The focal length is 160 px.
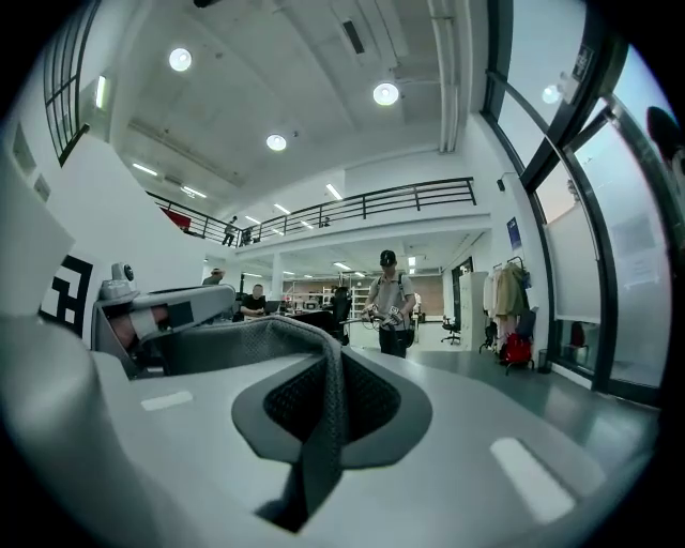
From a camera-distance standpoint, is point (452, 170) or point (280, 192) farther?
point (280, 192)

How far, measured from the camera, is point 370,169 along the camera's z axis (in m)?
3.89

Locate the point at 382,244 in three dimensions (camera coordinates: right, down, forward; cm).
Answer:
(96.9, -58.8, 369.0)

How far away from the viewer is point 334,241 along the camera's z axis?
371.0cm

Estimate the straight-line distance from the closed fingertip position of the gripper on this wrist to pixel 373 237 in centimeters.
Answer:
337.4

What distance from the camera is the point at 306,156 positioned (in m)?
4.49

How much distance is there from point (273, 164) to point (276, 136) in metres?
2.04

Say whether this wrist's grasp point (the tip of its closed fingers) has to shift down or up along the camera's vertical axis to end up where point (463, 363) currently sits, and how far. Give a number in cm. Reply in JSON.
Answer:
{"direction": "down", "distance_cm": 136.5}

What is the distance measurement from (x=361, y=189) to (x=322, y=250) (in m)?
1.88

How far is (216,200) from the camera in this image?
21.013 ft

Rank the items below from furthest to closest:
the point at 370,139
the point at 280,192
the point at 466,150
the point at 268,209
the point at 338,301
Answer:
the point at 268,209
the point at 280,192
the point at 370,139
the point at 466,150
the point at 338,301

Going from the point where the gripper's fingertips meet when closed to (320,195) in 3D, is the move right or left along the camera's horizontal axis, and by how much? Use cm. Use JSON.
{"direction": "left", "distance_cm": 83.3}

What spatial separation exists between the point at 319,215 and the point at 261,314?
9.931 feet

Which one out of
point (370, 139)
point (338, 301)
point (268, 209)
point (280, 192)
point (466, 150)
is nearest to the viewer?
point (338, 301)

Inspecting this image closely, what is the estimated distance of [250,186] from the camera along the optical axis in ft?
18.26

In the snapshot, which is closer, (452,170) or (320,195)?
(452,170)

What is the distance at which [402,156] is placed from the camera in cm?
354.4

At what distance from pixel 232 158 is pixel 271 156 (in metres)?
1.44

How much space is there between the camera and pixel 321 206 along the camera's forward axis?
13.941ft

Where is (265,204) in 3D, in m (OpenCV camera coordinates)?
(-3.422, -2.946, 6.689)

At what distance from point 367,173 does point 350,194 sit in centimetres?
73.2

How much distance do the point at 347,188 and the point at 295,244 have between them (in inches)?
80.59

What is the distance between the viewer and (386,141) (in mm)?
3558

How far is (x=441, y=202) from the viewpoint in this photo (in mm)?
3008

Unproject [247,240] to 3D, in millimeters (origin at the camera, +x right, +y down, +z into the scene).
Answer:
(-3773, -1187, 5954)

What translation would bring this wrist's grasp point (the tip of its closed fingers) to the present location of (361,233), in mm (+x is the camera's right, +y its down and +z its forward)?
(442, -833, 3347)

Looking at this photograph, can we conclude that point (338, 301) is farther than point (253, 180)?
No
